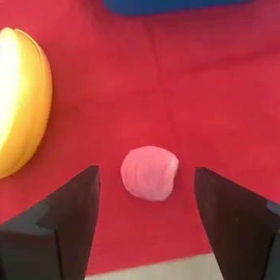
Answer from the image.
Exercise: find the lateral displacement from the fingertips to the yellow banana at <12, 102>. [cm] left 7.1 centimetres
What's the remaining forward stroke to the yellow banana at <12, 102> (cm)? 3.6 centimetres
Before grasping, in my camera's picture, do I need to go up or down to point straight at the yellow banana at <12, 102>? up
